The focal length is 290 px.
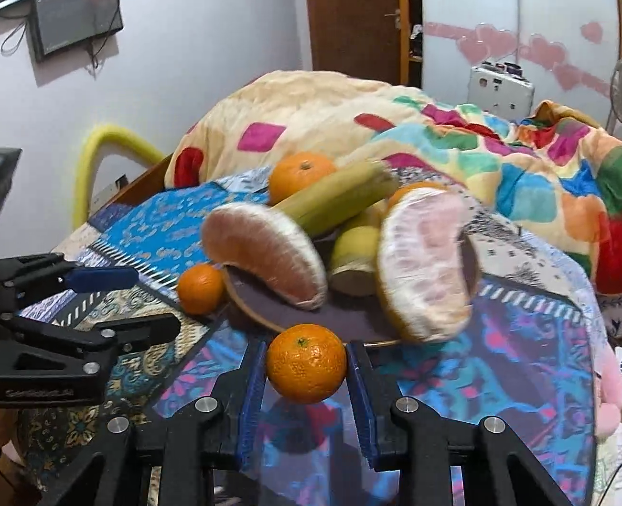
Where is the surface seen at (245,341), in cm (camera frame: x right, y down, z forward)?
(-4.2, 5.7, 18.3)

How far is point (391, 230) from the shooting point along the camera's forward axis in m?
0.171

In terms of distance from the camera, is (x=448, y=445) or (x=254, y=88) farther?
(x=254, y=88)

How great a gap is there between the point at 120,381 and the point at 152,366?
1.09 inches

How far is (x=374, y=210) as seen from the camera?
0.736 feet

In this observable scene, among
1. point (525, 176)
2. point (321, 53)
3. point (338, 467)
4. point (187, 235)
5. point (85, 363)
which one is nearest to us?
point (85, 363)

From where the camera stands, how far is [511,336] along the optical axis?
0.166 meters

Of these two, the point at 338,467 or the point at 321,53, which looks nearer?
the point at 338,467

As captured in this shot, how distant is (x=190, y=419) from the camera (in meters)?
0.062

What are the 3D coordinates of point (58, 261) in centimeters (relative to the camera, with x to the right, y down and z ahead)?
(-18.7, 0.2, 16.1)

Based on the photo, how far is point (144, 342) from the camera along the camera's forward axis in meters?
0.131

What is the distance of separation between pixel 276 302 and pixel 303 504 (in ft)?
0.413

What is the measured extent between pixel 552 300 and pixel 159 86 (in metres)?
1.630

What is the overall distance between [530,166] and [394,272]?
1.667 feet

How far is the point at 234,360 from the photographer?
17.2 cm

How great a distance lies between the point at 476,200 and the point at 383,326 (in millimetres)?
281

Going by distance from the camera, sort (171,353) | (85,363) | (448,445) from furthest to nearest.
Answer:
(171,353) → (85,363) → (448,445)

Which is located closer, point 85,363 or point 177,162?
point 85,363

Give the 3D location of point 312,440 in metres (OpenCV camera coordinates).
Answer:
(0.001, 0.096, 0.130)

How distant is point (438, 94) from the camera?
63.12 inches

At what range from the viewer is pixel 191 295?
0.615 ft

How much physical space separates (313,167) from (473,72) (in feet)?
5.169

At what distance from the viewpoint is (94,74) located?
0.819 metres
